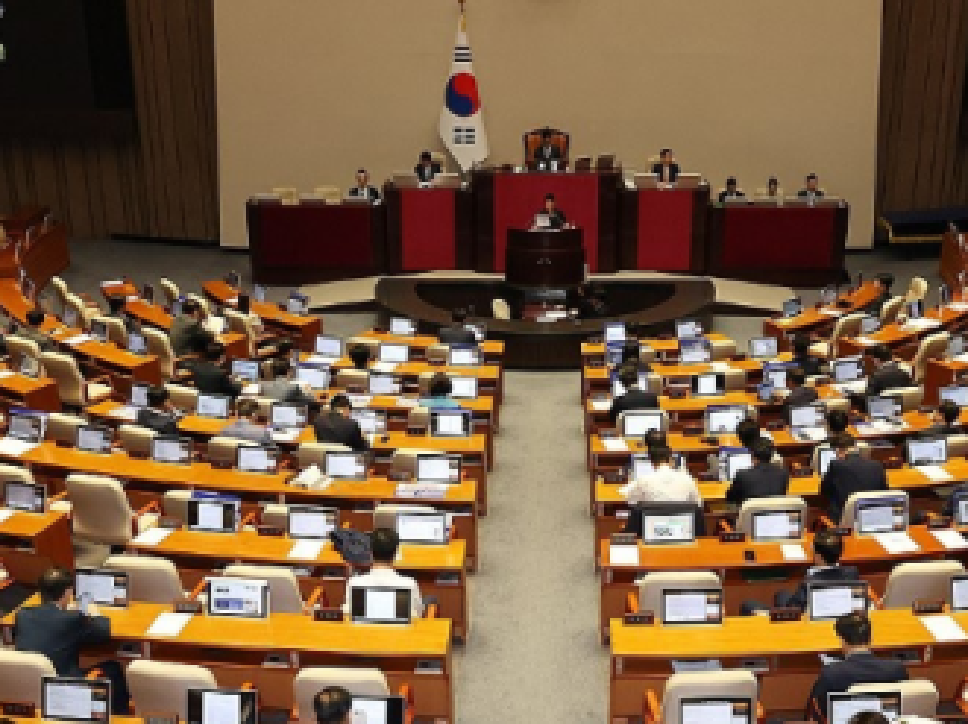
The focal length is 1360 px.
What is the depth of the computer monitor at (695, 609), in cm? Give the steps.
Endpoints: (661, 607), (721, 607)
Actual size ≈ 36.0 cm
Size in the image = 721 - 661 = 60 px
Distance from the camera = focal length × actual size / size in the image = 1360 × 36.0 / 60 = 816.0 cm
